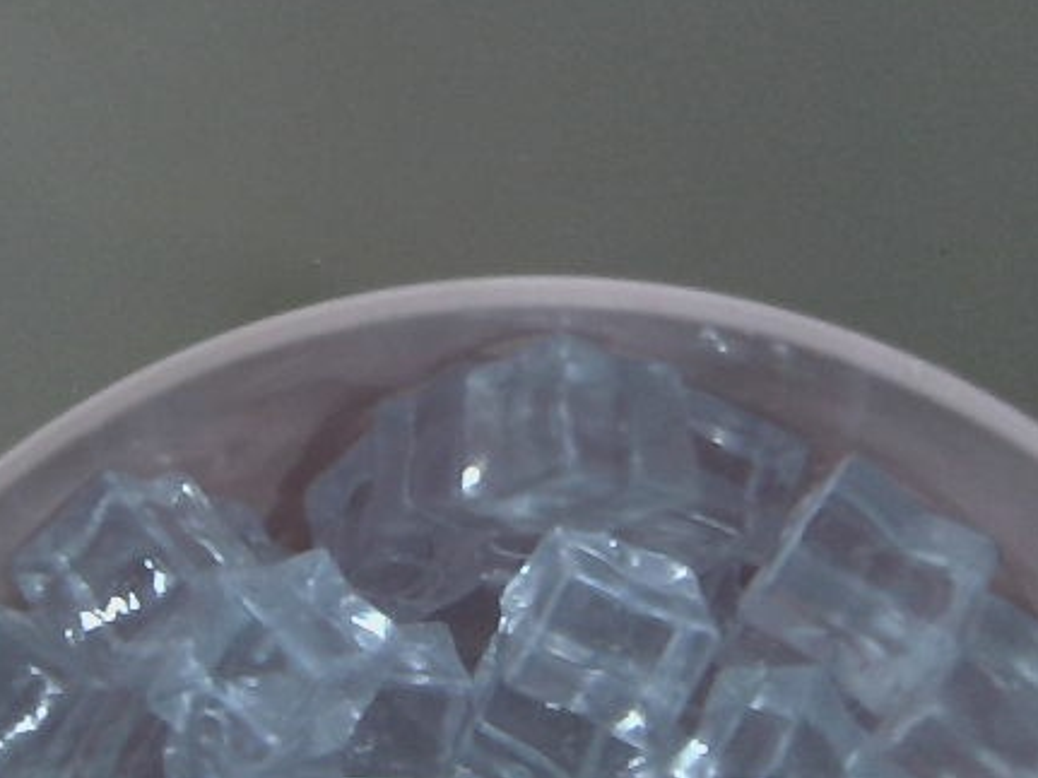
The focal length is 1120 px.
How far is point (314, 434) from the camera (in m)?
0.165
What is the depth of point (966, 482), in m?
0.149
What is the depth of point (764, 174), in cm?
22.6
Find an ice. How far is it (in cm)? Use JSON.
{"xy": [870, 586], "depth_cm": 16.0}
